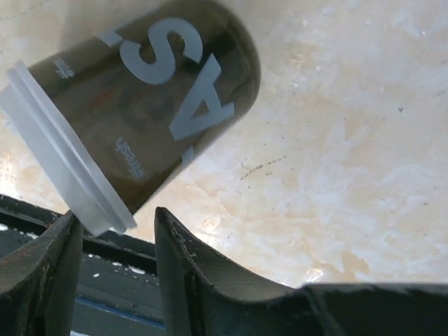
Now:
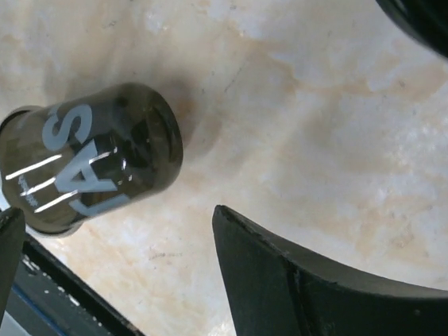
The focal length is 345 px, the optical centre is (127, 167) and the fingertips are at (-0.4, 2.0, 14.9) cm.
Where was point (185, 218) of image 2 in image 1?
[288, 110]
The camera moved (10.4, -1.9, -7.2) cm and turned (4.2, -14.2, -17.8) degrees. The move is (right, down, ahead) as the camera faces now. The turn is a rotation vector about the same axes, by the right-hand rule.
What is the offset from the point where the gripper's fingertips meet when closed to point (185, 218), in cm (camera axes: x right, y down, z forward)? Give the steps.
In image 1: (288, 110)
Lens distortion: small
Corrected for the turn = (288, 110) rotated by (-4.2, 14.2, 17.8) degrees = (414, 203)
Disparity in x = 414 - 185 = 229 px
Pixels from centre = 414 - 127 = 287 px
Depth = (focal length * move right - pixels from centre * move ahead) / disparity = (345 * 10.4 - 287 * (-7.2)) / 229 = (3588 - (-2066.4)) / 229 = 5654.4 / 229 = 24.7 cm
Right of the camera = (x - centre x) * depth / focal length = (185 - 127) * 24.7 / 345 = 4.2 cm
Down from the camera = (y - centre y) * depth / focal length = (218 - 167) * 24.7 / 345 = 3.7 cm
From the fingertips = (right, down, depth) - fingertips = (4.2, 3.7, 24.7) - (-0.4, 2.0, 14.9) = (4.6, 1.7, 9.8) cm
Between the fingers? no
